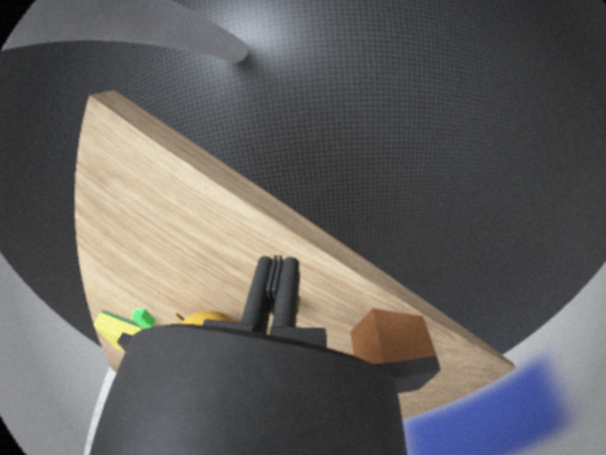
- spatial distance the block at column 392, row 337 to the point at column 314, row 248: 0.100 m
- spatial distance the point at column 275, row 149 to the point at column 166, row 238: 0.750 m
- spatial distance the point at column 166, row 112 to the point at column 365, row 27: 0.810 m
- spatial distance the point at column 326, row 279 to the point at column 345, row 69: 0.775 m
